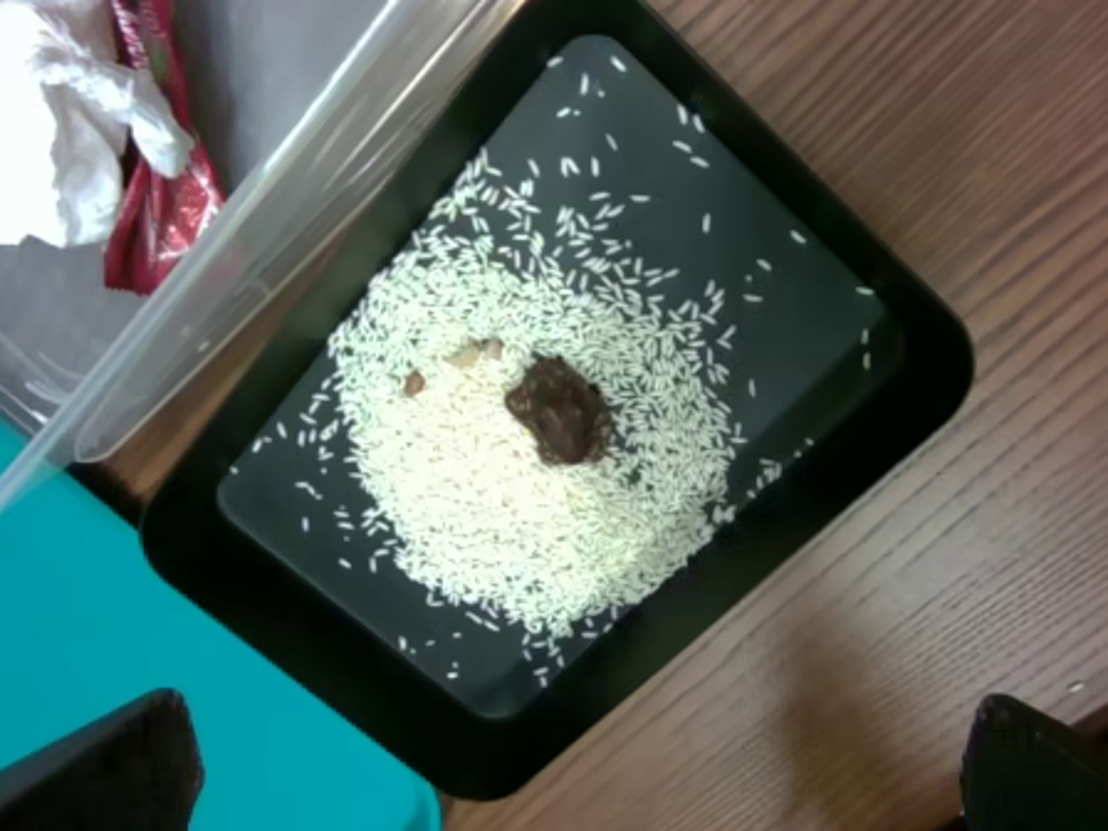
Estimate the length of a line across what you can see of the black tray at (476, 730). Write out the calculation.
Real span ≈ 27.8 cm
Edge pixels: (283, 666), (792, 157)
Span in pixels = √((792 - 283)² + (666 - 157)²) = 720 px
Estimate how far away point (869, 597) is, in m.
0.334
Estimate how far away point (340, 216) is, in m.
0.298
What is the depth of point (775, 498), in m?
0.318
